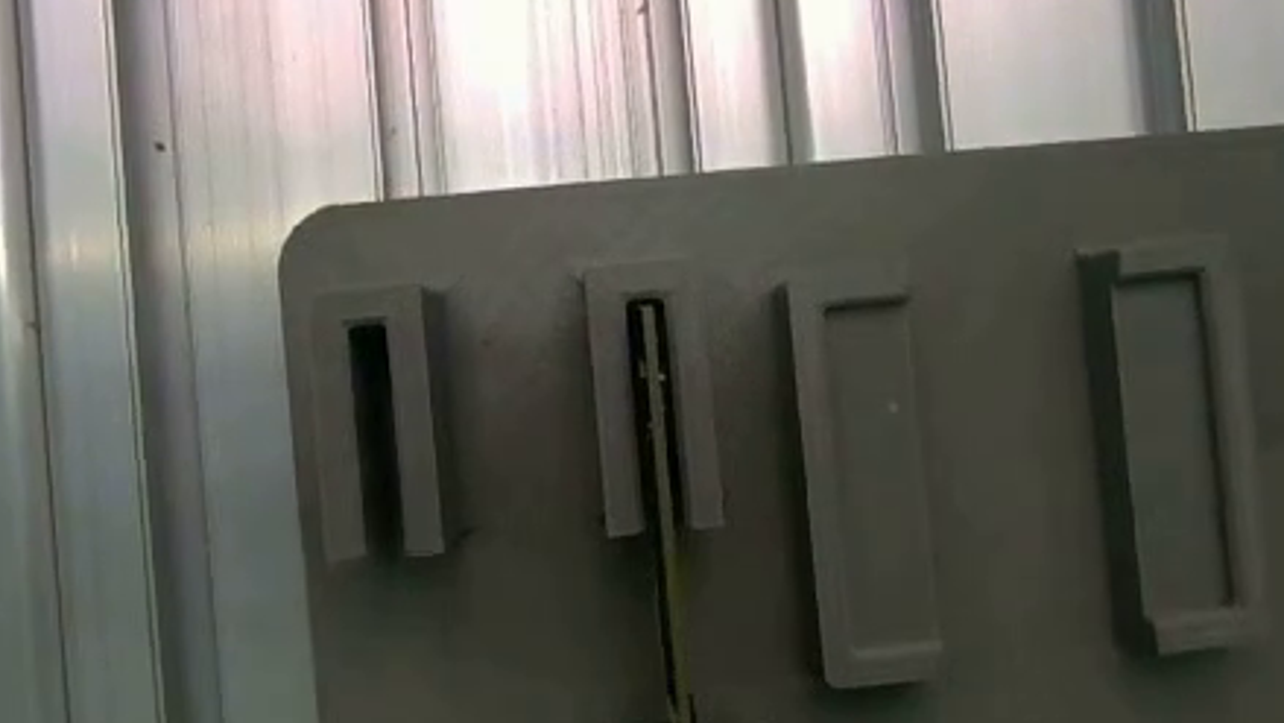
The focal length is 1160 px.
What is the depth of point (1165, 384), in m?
0.168
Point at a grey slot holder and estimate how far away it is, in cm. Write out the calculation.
Position in the image: (1162, 311)
Edges: (1156, 240), (1195, 651)
Apparent size = √((1195 − 1156)² + (651 − 240)²) = 413 px
Actual size ≈ 5.9 cm
Depth = focal length × actual size / apparent size = 1160 × 5.9 / 413 = 16.6 cm
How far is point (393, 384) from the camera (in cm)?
15.3
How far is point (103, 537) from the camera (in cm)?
17.7
